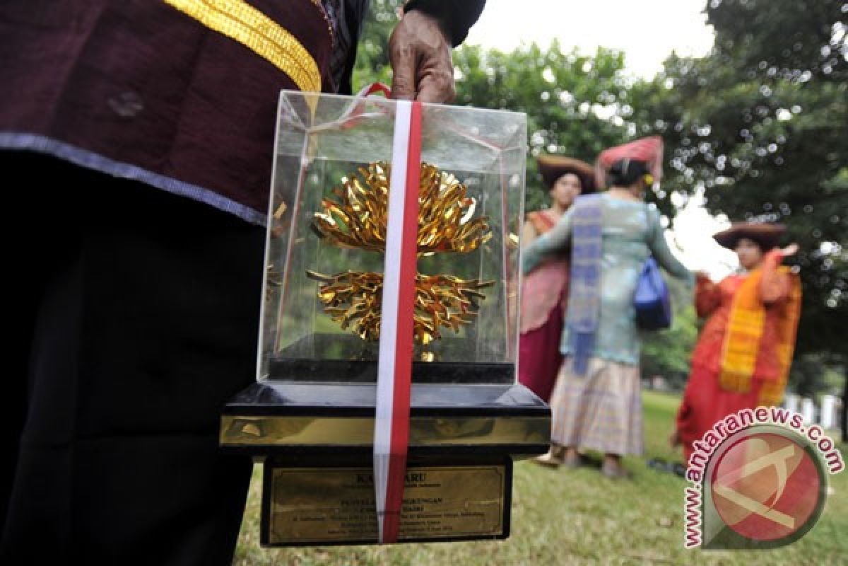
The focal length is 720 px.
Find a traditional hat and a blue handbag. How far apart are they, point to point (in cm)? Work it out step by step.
Traditional hat: pixel (751, 233), depth ≈ 432.0 cm
Blue handbag: pixel (652, 298), depth ≈ 349.7 cm
Gap across the image ≈ 94.1 cm
Depth gap = 432.0 - 349.7 = 82.3 cm
Total distance = √(gap across the image² + depth gap²) = √(94.1² + 82.3²) = 125.0 cm
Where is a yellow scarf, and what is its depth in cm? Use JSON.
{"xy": [752, 335], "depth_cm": 395.7}
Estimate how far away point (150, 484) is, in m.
1.199
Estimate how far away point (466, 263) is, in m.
1.465
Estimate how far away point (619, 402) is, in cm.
354.0
